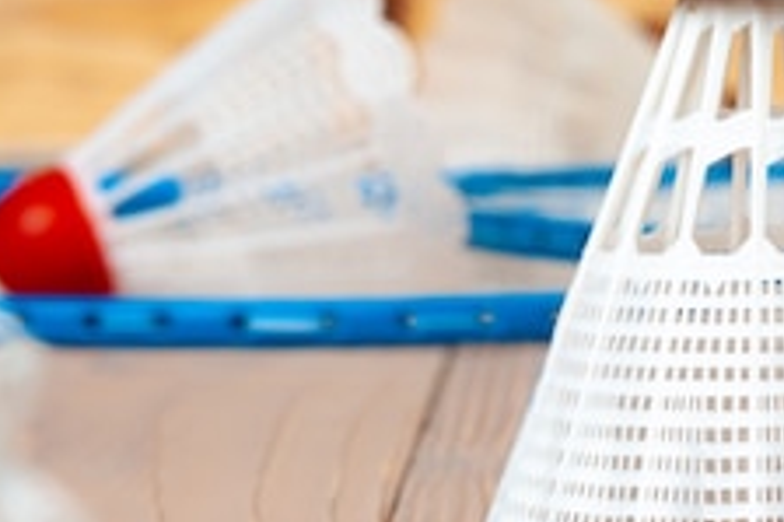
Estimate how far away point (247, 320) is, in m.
0.439
